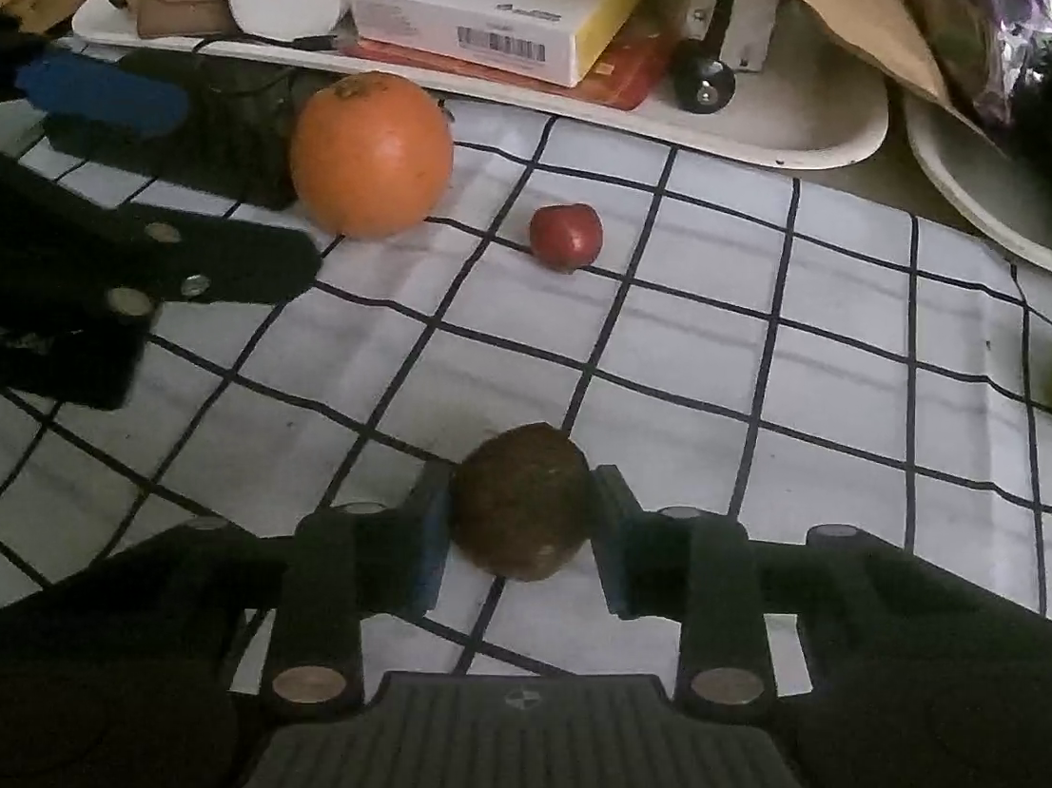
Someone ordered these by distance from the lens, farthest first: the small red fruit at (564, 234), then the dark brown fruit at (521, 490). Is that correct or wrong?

correct

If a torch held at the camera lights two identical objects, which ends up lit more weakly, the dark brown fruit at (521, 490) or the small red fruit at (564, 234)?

the small red fruit

